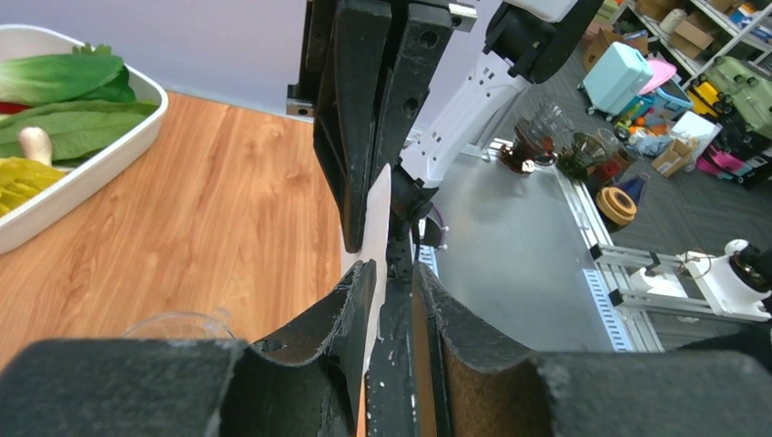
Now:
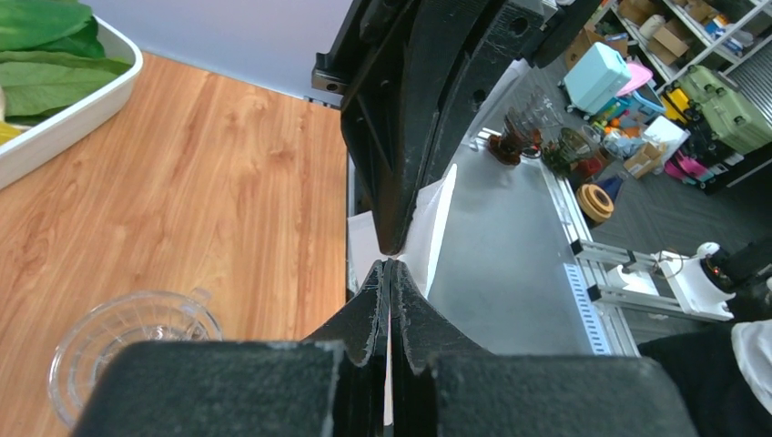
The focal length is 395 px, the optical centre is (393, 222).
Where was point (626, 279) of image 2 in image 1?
[651, 281]
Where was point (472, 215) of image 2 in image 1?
[486, 225]
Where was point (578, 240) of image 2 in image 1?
[597, 245]
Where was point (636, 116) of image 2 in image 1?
[662, 113]
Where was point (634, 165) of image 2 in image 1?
[663, 163]
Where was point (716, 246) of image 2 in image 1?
[744, 242]
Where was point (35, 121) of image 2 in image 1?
[77, 163]
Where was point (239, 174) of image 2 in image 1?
[259, 199]
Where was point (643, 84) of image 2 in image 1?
[666, 80]
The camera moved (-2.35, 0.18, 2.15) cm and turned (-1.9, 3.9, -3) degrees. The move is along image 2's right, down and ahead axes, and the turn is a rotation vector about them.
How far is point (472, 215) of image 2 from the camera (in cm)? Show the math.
Match in image 1: (486, 225)
Lens distortion: small
With the camera's turn undone = (486, 225) rotated by (1.9, -3.9, 3) degrees = (458, 216)
Parallax in x = 458 - 472 = -14 px
Pixels from centre = 458 - 393 = 65 px
Depth = (focal length * move right - pixels from centre * move ahead) / parallax = (395 * (-2.35) - 65 * 2.15) / (-14) = (-928.25 - 139.75) / (-14) = -1068 / (-14) = 76.3 cm
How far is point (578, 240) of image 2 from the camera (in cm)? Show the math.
Match in image 1: (597, 245)
Lens distortion: small
With the camera's turn undone = (597, 245) rotated by (1.9, -3.9, 3) degrees = (563, 241)
Parallax in x = 563 - 578 = -15 px
Pixels from centre = 563 - 393 = 170 px
Depth = (focal length * move right - pixels from centre * move ahead) / parallax = (395 * (-2.35) - 170 * 2.15) / (-15) = (-928.25 - 365.5) / (-15) = -1293.75 / (-15) = 86.2 cm
